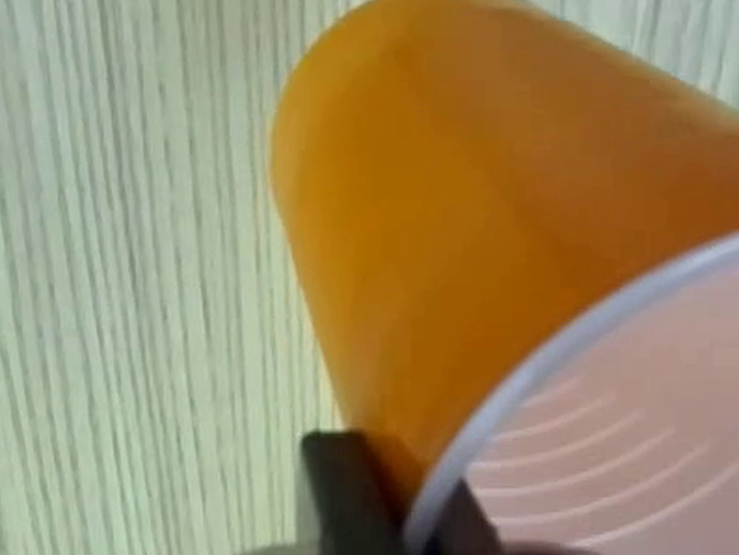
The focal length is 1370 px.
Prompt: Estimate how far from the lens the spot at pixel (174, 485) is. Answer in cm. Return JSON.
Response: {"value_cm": 36.6}

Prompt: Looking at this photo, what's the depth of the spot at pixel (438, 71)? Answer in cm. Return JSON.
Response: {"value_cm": 20.0}

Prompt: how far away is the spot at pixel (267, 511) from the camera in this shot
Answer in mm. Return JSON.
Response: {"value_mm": 375}

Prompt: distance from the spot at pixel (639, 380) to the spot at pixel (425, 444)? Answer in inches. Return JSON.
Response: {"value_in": 3.1}

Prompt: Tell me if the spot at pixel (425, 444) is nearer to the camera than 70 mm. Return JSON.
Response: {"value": false}

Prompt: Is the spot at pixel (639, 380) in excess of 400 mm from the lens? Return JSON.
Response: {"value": false}

